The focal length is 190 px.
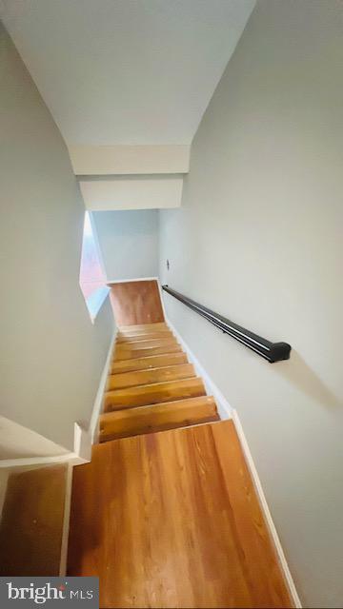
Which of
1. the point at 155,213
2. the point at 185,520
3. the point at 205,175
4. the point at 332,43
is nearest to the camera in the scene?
the point at 332,43

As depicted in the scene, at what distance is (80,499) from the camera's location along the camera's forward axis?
0.96 meters

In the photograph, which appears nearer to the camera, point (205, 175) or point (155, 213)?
point (205, 175)

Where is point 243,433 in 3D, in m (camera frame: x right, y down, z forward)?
(0.42, 0.75, 1.10)

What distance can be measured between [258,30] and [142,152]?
43.7 inches

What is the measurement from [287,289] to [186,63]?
1.24 m

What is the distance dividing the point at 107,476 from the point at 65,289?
1057mm

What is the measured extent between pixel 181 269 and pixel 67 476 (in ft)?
6.43

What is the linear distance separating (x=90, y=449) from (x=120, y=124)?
211 cm

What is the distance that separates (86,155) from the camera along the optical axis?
1515 mm

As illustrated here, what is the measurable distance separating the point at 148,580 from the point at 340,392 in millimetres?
1110

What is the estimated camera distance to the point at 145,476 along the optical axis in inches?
40.4

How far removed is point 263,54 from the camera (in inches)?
26.1

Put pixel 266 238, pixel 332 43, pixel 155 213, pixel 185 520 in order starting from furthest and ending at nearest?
pixel 155 213
pixel 185 520
pixel 266 238
pixel 332 43

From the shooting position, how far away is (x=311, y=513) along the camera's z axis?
0.65m

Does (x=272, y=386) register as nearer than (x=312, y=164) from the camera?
No

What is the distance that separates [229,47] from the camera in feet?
2.81

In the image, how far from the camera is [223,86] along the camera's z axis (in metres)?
0.98

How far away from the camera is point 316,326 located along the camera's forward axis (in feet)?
1.88

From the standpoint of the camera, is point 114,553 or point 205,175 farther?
point 205,175

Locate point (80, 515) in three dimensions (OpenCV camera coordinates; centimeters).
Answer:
(-44, 102, 92)

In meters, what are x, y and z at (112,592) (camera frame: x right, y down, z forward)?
(-0.24, 1.18, 0.77)

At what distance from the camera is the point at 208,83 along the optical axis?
105 cm
